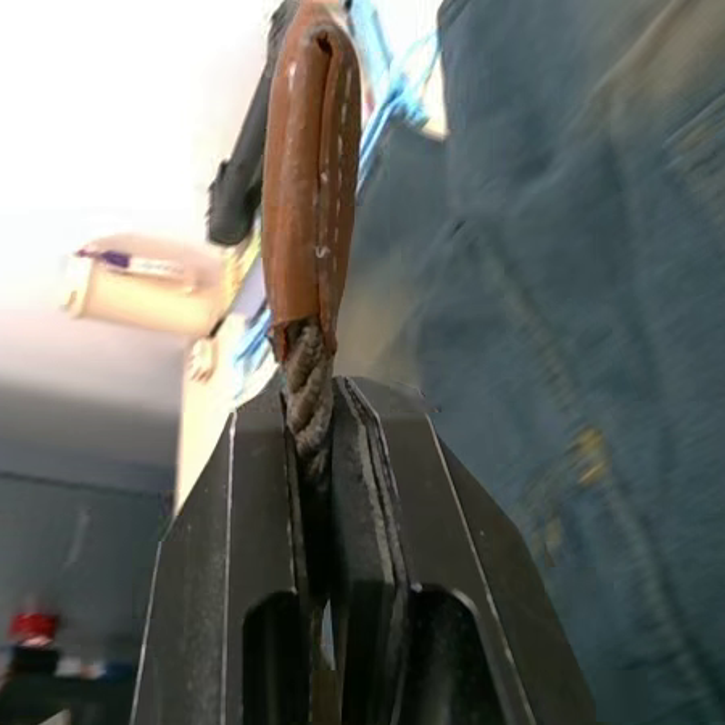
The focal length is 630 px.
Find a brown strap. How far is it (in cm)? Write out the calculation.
Position in the image: (313, 129)
Edge pixels: (264, 178), (354, 184)
Size in the image = √((354 − 264)² + (184 − 178)²) = 90 px
Physical size ≈ 1.1 cm
Depth = focal length × physical size / size in the image = 630 × 1.1 / 90 = 7.7 cm
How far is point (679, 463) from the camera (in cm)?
18.6
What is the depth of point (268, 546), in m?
0.06
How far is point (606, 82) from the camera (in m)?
0.25
